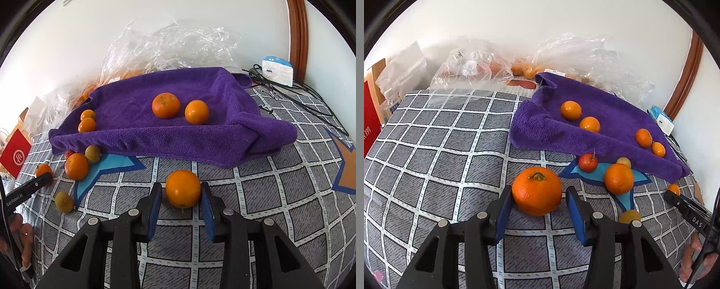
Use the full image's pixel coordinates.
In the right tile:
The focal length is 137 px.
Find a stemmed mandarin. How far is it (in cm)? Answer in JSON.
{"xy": [537, 191], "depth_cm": 9.7}
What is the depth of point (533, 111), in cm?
14.4
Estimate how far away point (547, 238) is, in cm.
9.9
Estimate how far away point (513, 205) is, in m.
0.110
